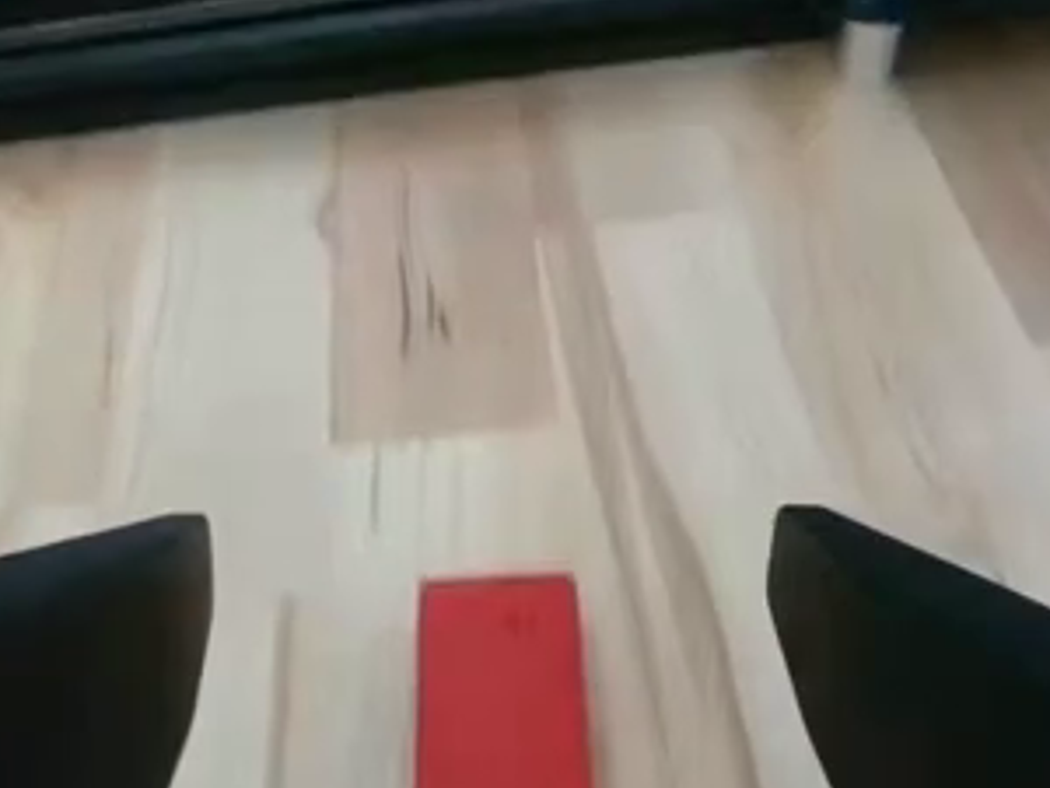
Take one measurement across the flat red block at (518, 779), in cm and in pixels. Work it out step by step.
Physical span ≈ 2.4 cm
Edge pixels: (418, 779), (593, 779)
Span in pixels = 593 − 418 = 175 px
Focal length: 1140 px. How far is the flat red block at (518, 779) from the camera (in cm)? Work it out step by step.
Depth = focal length × physical span ÷ span in pixels = 1140 × 2.4 ÷ 175 = 15.6 cm
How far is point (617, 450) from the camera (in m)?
0.203
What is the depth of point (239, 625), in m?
0.191
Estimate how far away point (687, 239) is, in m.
0.233
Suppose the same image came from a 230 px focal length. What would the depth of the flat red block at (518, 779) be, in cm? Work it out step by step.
Depth = focal length × physical span ÷ span in pixels = 230 × 2.4 ÷ 175 = 3.2 cm
